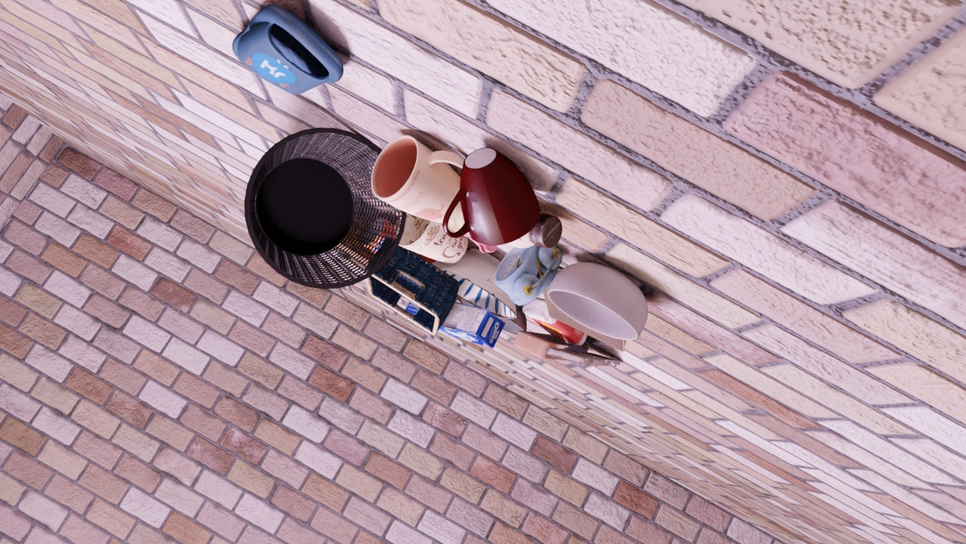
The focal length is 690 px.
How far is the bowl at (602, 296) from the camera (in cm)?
92.8
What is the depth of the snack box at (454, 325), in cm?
130.1
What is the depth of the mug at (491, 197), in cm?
76.2
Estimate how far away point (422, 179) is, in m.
0.81
